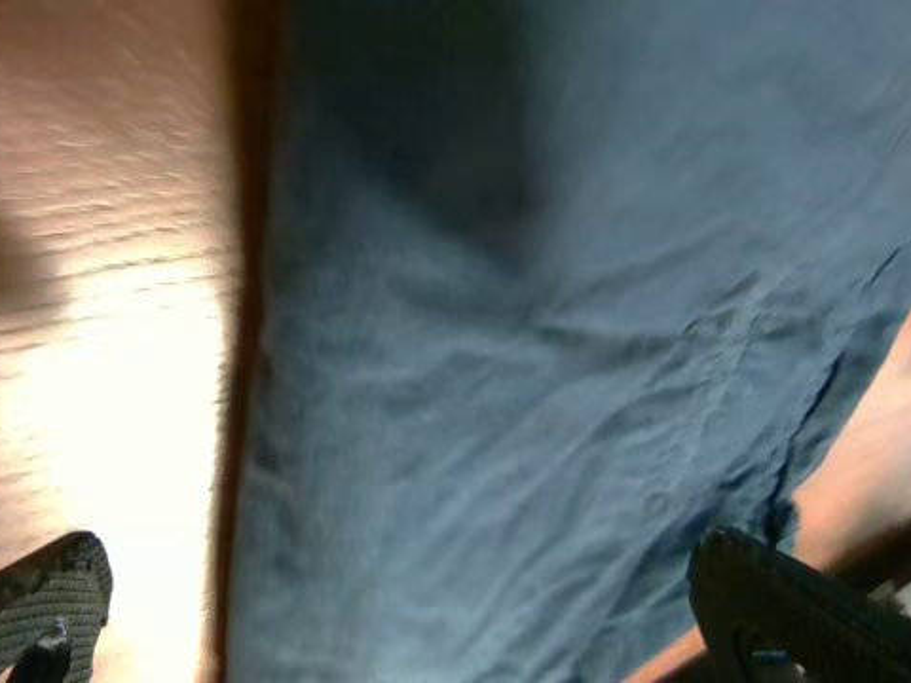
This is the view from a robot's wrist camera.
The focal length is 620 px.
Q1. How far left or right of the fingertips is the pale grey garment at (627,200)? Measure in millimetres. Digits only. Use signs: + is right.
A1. 63

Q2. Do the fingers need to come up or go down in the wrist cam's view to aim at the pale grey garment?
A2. up

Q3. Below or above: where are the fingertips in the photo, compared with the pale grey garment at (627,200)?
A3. below

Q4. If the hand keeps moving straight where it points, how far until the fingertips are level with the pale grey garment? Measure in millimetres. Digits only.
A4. 98

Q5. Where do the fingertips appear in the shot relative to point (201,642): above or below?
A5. above

